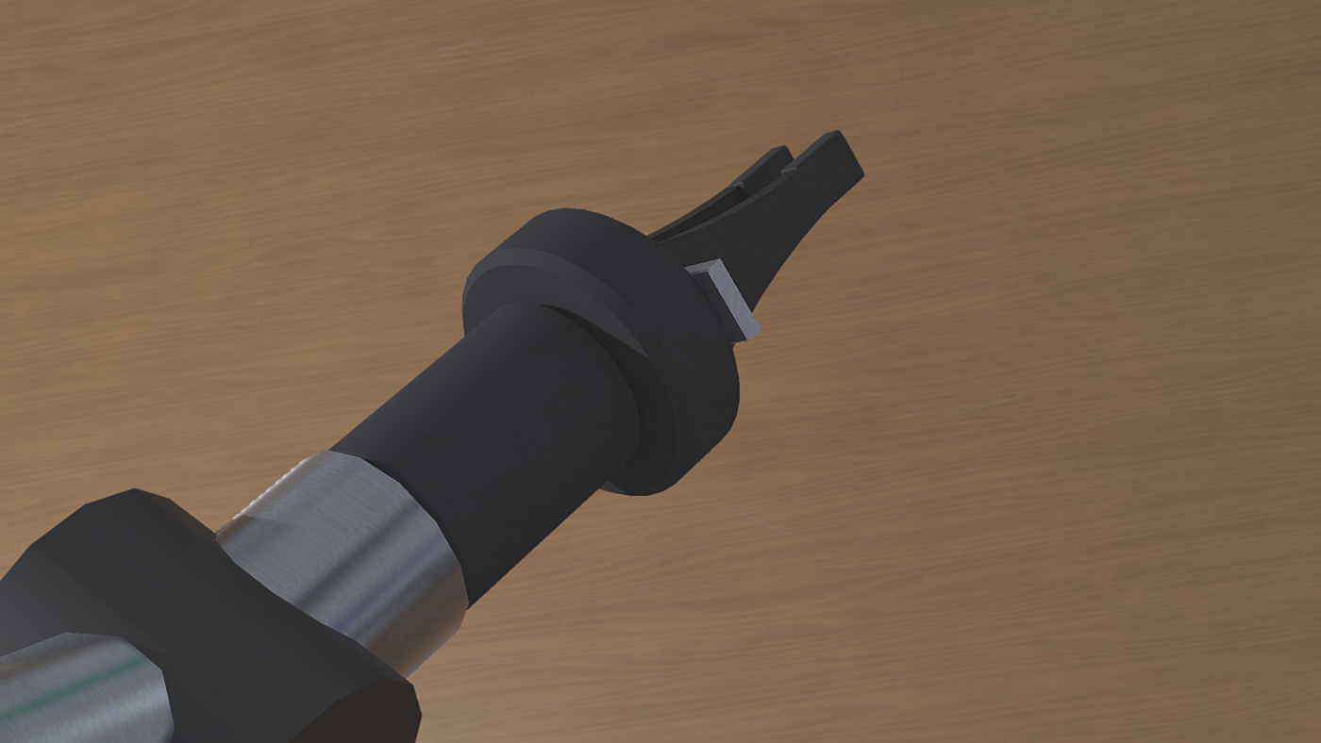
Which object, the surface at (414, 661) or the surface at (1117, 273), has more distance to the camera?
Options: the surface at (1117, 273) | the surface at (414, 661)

the surface at (1117, 273)

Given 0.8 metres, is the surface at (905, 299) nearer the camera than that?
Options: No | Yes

No

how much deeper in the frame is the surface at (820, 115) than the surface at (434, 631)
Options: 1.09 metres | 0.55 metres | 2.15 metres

1.09 metres

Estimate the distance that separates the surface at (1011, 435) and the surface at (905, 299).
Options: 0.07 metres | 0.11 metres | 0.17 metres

0.11 metres

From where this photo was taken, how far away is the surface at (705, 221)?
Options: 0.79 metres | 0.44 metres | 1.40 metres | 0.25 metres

0.79 metres

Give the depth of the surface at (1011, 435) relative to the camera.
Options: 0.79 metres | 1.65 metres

1.65 metres

